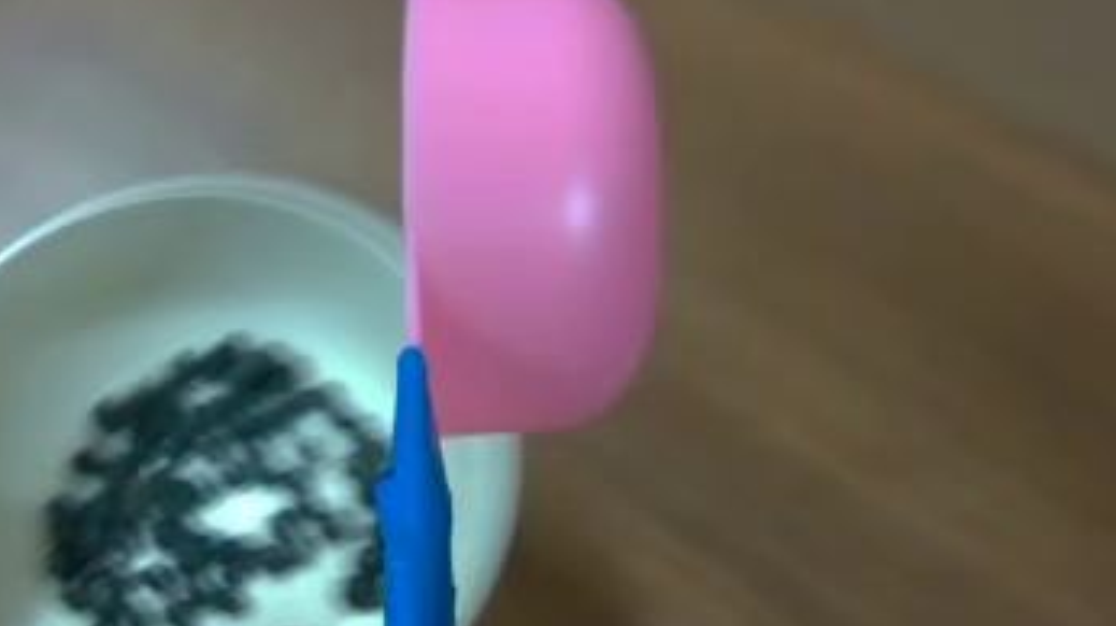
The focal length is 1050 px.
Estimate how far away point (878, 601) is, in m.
0.36
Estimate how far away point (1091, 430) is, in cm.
38.2
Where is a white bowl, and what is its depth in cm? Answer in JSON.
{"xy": [201, 259], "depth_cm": 32.2}
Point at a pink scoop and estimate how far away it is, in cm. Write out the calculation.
Pixel: (530, 85)
Opposite edges: (404, 191), (659, 191)
Span in pixels = 659 - 404 = 255 px
Real span ~ 3.3 cm
Depth = focal length * real span / span in pixels = 1050 * 3.3 / 255 = 13.6 cm
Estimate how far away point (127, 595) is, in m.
0.32
